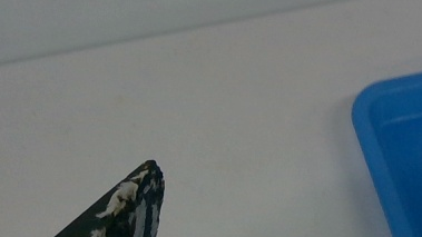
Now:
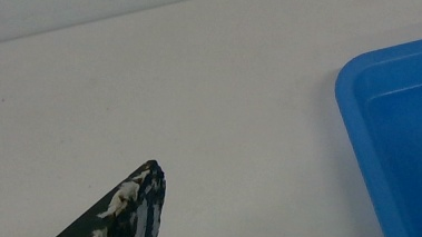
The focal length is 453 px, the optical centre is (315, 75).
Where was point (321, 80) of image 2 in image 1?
[336, 105]
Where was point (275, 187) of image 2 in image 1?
[293, 204]
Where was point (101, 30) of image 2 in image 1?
[127, 51]
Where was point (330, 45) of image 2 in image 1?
[344, 72]
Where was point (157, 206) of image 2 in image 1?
on the gripper
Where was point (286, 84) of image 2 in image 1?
[303, 107]
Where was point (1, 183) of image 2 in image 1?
[31, 192]
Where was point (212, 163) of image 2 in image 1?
[233, 179]
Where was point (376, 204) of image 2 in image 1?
[391, 222]
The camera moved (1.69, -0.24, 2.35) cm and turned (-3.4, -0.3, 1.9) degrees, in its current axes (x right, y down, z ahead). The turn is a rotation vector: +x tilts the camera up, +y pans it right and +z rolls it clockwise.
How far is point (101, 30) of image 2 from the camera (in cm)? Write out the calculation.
Same point in image 1: (127, 51)
Lens distortion: small
With the camera's turn undone = (127, 51) rotated by (3.4, 0.3, -1.9) degrees = (128, 30)
Parallax in x = 128 - 101 = 27 px
Pixels from centre = 128 - 315 = -187 px
Depth = (focal length · move right - pixels from centre · move ahead) / parallax = (453 · 1.69 - (-187) · 2.35) / 27 = (765.57 - (-439.45)) / 27 = 1205.02 / 27 = 44.6 cm
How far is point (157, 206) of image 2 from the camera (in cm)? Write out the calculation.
Same point in image 1: it moves with the camera, so can't triangulate
Estimated depth ≈ 9.7 cm
